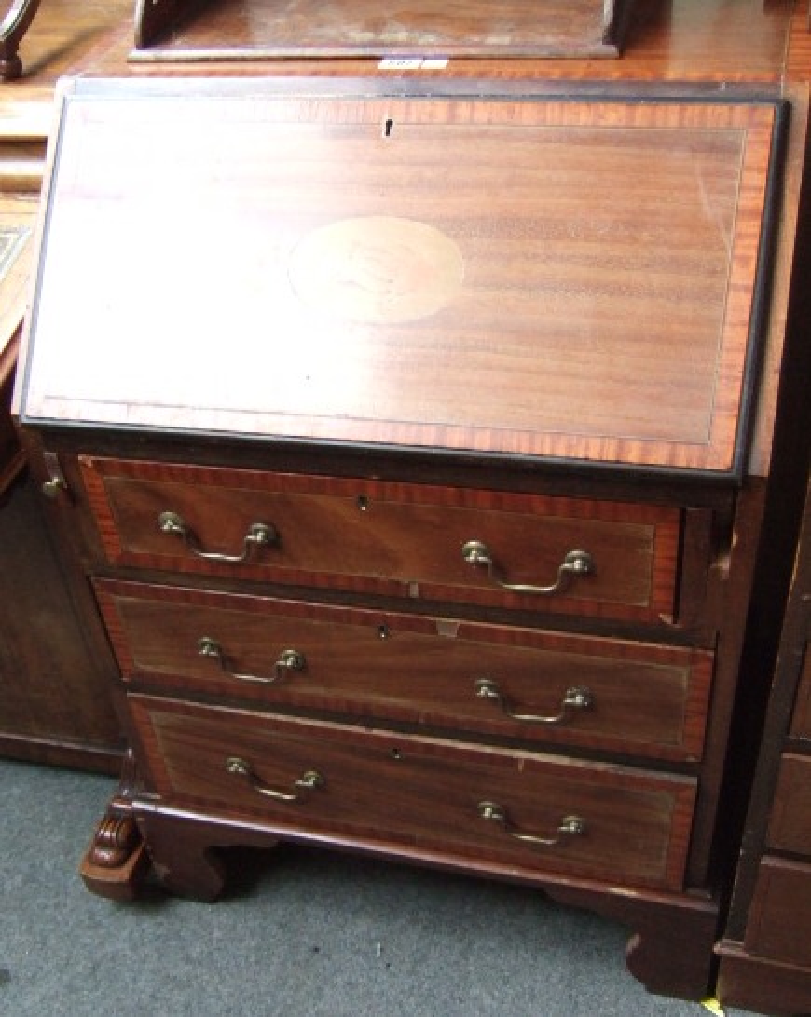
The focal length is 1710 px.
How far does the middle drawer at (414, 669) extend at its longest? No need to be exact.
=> 0.7m
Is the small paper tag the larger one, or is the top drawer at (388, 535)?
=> the top drawer
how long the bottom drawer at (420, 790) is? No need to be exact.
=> 0.7m
